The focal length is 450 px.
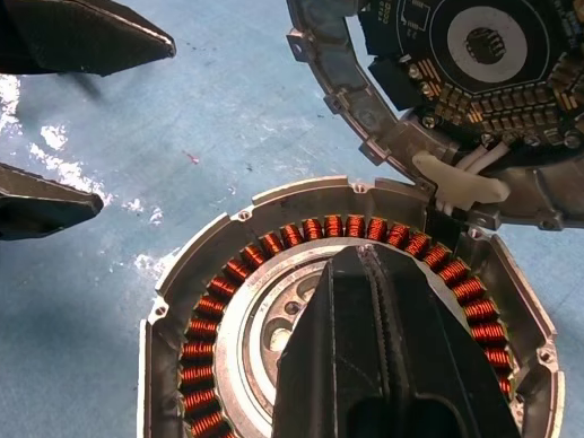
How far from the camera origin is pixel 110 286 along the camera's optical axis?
0.160 metres

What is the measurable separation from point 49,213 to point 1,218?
1.2cm

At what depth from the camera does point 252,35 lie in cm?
24.9

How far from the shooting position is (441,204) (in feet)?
0.389

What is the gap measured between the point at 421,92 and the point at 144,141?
0.143m

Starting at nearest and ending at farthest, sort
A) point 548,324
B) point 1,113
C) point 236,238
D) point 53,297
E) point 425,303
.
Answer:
1. point 425,303
2. point 548,324
3. point 236,238
4. point 53,297
5. point 1,113

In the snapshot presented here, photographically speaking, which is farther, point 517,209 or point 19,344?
point 19,344

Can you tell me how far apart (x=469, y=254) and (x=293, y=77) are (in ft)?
0.448

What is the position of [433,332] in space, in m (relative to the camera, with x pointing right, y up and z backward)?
(0.022, -0.018, -0.068)

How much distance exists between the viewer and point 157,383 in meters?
0.106

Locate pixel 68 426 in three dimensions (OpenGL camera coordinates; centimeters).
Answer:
(-6.5, -6.1, -13.3)

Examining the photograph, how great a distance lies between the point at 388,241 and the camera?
0.124 m

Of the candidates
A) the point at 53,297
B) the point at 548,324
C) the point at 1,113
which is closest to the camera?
the point at 548,324

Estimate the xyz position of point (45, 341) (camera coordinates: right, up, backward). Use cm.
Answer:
(-8.1, -4.1, -15.1)

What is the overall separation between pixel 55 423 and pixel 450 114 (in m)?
0.140

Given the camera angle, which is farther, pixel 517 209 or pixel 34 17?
pixel 34 17

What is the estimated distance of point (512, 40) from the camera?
7.9 centimetres

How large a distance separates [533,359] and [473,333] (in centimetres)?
1.4

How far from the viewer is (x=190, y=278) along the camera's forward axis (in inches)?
4.84

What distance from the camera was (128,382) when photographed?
0.455 ft

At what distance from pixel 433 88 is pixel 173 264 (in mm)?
78

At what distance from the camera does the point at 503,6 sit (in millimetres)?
76

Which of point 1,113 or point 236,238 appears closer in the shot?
point 236,238
